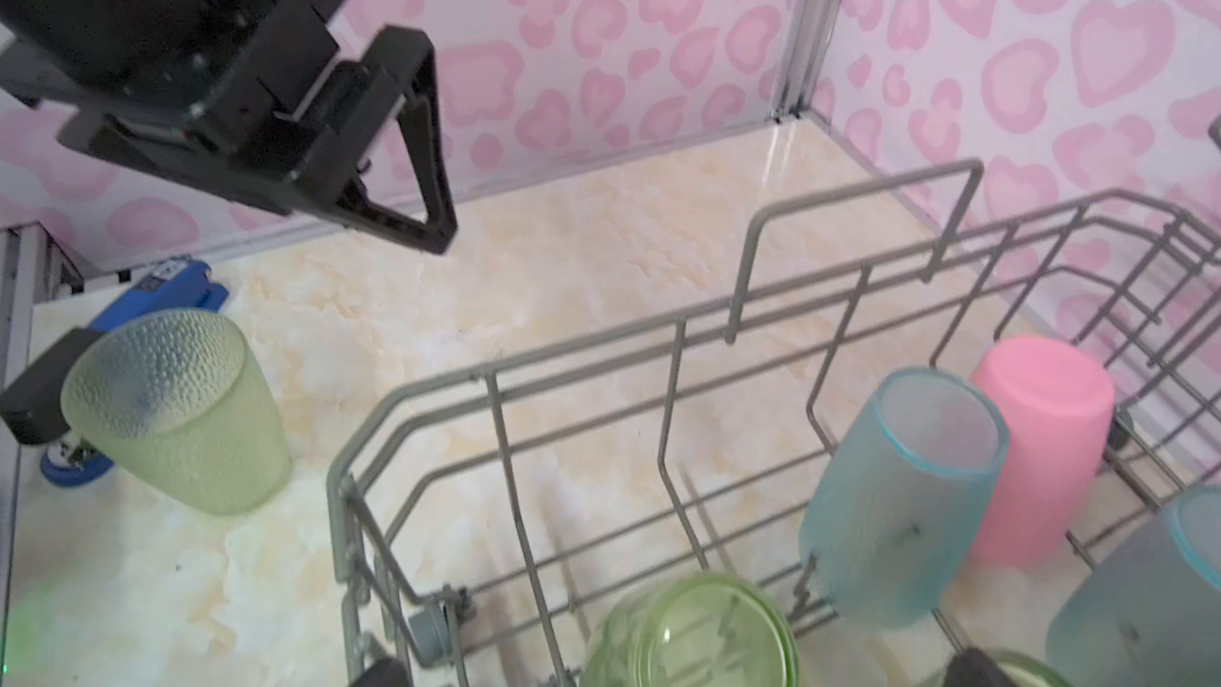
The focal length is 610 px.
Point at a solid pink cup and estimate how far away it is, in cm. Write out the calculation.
Position in the image: (1045, 381)
Opposite edges: (1042, 336), (1042, 559)
Span in the image = 559 − 336 = 223 px
Physical span ≈ 11.4 cm
Depth = focal length × physical span / span in the image = 610 × 11.4 / 223 = 31.2 cm
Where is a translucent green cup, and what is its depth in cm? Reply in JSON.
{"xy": [164, 396], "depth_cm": 32.3}
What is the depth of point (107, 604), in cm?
32.4
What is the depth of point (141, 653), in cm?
31.2
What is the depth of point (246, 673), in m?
0.312
